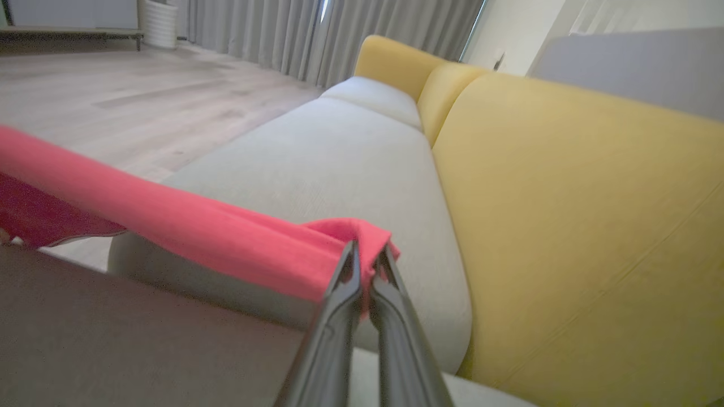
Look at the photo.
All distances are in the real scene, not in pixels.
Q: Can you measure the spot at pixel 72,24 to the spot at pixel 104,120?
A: 115.3 cm
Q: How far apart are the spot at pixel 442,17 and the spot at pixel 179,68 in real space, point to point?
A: 242.6 cm
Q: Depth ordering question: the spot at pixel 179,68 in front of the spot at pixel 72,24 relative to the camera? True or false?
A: false
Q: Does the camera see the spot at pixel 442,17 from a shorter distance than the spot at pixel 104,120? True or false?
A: false
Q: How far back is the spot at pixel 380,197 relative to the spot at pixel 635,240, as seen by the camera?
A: 28.9 cm
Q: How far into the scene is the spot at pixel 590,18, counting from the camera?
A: 109.0 cm
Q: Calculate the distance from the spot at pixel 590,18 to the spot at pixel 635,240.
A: 136.1 cm
